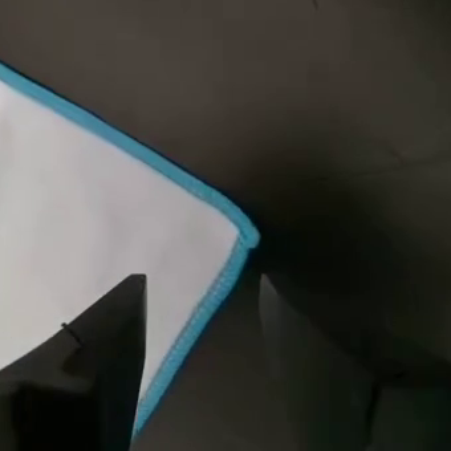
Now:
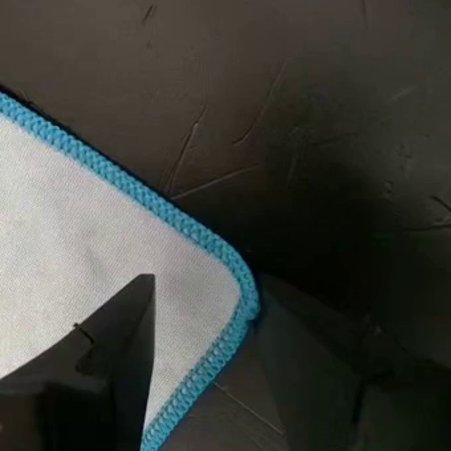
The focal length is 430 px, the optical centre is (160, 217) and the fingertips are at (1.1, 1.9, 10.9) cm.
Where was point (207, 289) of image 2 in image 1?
[211, 234]
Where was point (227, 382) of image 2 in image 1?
[229, 312]
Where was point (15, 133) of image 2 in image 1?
[52, 120]
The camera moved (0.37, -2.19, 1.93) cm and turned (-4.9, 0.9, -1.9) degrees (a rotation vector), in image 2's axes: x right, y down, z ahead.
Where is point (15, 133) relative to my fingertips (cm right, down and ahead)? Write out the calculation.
Same point in image 1: (52, 120)
Lens distortion: small
With the camera's turn undone = (52, 120) rotated by (4.9, -0.9, 1.9) degrees = (46, 76)
Shift in y = 76 - 133 = -57 px
Pixels from centre = 76 - 217 = -141 px
Depth = (focal length * move down - pixels from centre * move ahead) / shift = (430 * (-2.19) - (-141) * 1.93) / (-57) = (-941.7 - (-272.13)) / (-57) = -669.57 / (-57) = 11.7 cm
Right of the camera = (x - centre x) * depth / focal length = (15 - 160) * 11.7 / 430 = -3.9 cm
Down from the camera = (y - centre y) * depth / focal length = (133 - 217) * 11.7 / 430 = -2.3 cm
Offset = (right, down, depth) - fingertips = (-3.9, -2.3, 11.7) - (1.1, 1.9, 10.9) = (-5.0, -4.2, 0.8) cm
Between the fingers? no
